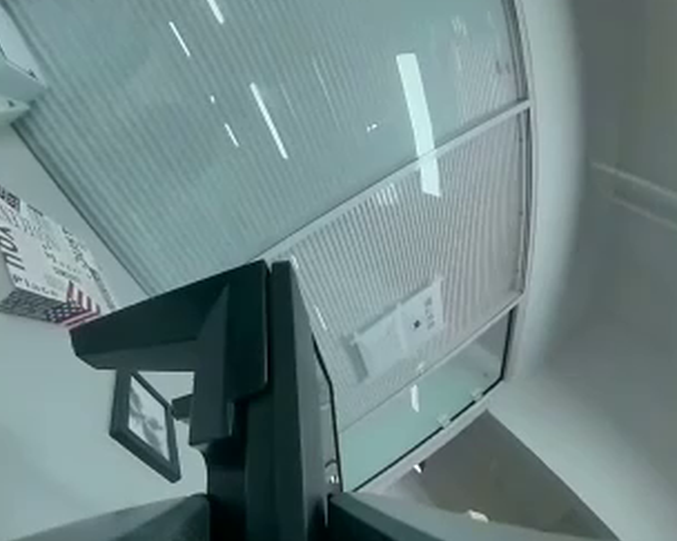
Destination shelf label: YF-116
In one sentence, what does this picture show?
It shows a tilted, wide-angle view of a pale room with glass panels covered by blinds, with black gripper parts in the foreground.
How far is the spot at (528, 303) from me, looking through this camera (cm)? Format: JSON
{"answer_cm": 206.9}
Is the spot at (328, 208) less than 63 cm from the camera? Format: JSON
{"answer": false}
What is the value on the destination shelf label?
YF-116
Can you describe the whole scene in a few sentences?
The camera looks at a tilted view of a room with pale walls and large framed glass panels, behind or in which striped blinds can be seen. On the left are a box printed with lettering and an American-flag-like pattern, and a dark-framed picture. Black gripper parts rise from the bottom of the view, and bright light reflections show on the glass.
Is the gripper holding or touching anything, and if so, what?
The gripper does not appear to be holding anything.
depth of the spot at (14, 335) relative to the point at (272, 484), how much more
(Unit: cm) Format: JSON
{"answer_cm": 12.9}
